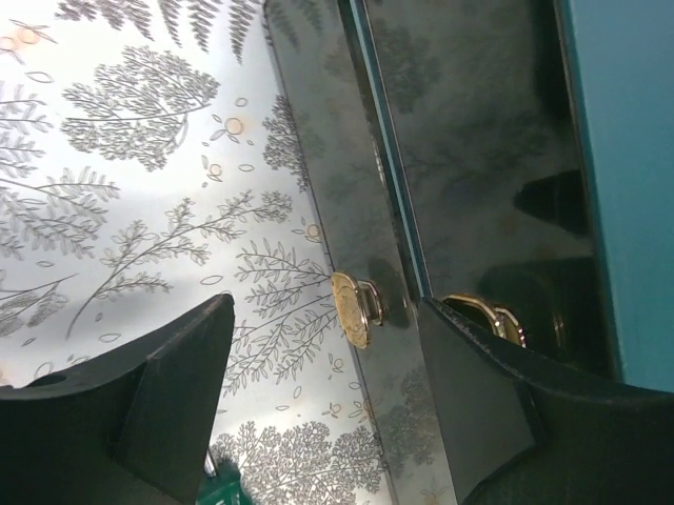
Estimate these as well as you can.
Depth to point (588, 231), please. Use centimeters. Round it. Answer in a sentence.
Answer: The depth is 10 centimetres.
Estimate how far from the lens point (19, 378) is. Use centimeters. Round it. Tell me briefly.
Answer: Around 19 centimetres.
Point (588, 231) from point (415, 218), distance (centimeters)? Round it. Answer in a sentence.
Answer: It comes to 7 centimetres.
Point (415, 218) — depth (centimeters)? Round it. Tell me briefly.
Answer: Looks like 16 centimetres.
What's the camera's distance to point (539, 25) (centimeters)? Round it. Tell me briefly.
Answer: 9 centimetres, roughly.
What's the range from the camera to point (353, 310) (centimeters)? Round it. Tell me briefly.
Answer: 20 centimetres.
